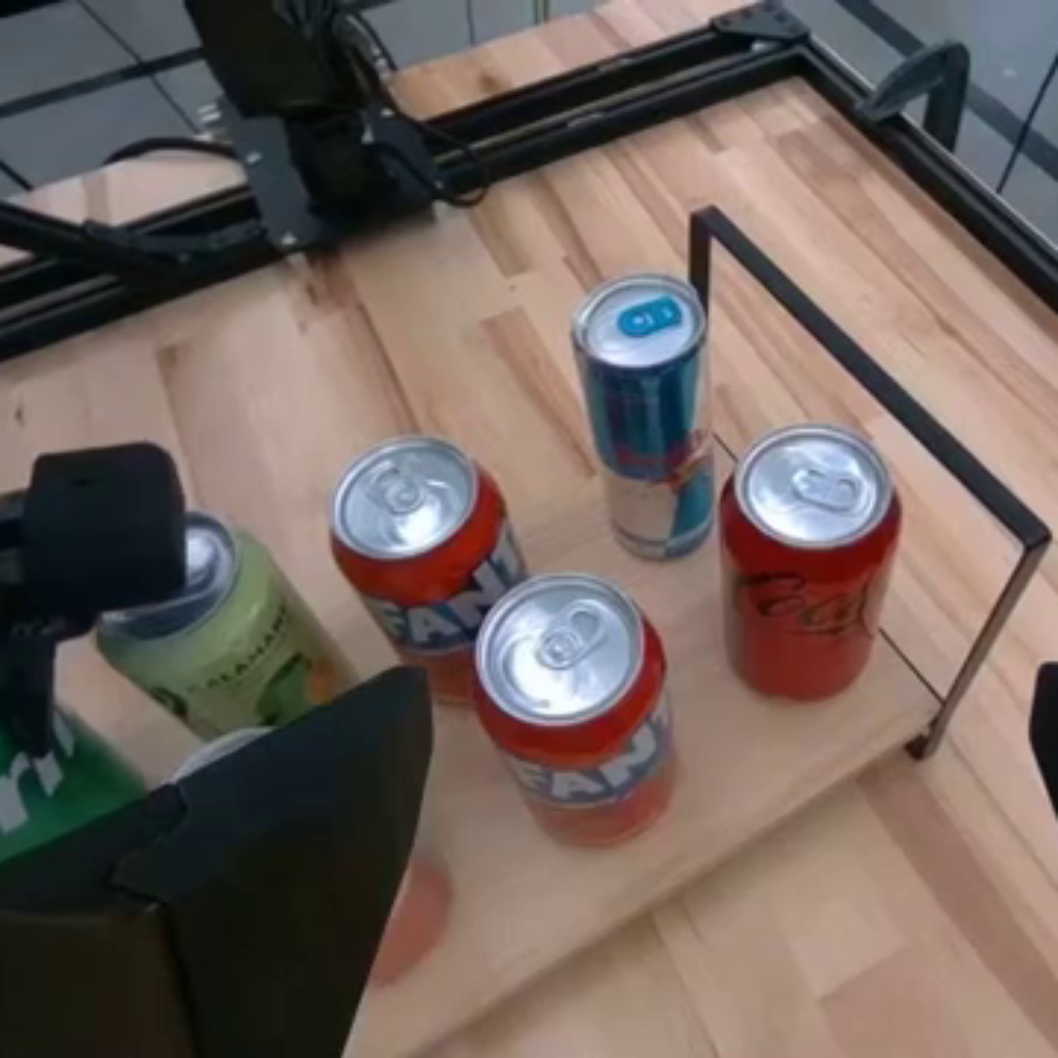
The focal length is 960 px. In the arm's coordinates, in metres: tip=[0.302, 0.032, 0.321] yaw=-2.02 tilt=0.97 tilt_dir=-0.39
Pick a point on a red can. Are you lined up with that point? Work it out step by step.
Red can: pixel (809, 559)
Going straight down, the gripper lands at: (753, 1048)
Error right in the picture ~ 0.026 m
Error up in the picture ~ 0.130 m
Picture right, in the arm's axes = (cos(yaw), sin(yaw)) = (cos(-2.02), sin(-2.02)) = (-0.434, -0.901)
Picture up, in the arm's axes = (-sin(yaw), cos(yaw)) = (0.901, -0.434)
Move = error right * picture right + error up * picture up = 0.026 * (-0.434, -0.901) + 0.130 * (0.901, -0.434) = (0.106, -0.080) m
Goal = tip + move = (0.302, 0.032) + (0.106, -0.080) = (0.408, -0.048) m
Length of the move = sqrt(0.106**2 + (-0.080)**2) = 0.133 m
Lined up (within 0.02 m)? 0.133 >= 0.02, so no
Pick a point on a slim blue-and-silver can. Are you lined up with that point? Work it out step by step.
Slim blue-and-silver can: pixel (648, 415)
Going straight down, the gripper lands at: (753, 1048)
Error right in the picture ~ -0.030 m
Error up in the picture ~ 0.208 m
Picture right, in the arm's axes = (cos(yaw), sin(yaw)) = (cos(-2.02), sin(-2.02)) = (-0.434, -0.901)
Picture up, in the arm's axes = (-sin(yaw), cos(yaw)) = (0.901, -0.434)
Move = error right * picture right + error up * picture up = -0.030 * (-0.434, -0.901) + 0.208 * (0.901, -0.434) = (0.200, -0.063) m
Goal = tip + move = (0.302, 0.032) + (0.200, -0.063) = (0.502, -0.031) m
Length of the move = sqrt(0.200**2 + (-0.063)**2) = 0.210 m
Lined up (within 0.02 m)? 0.210 >= 0.02, so no
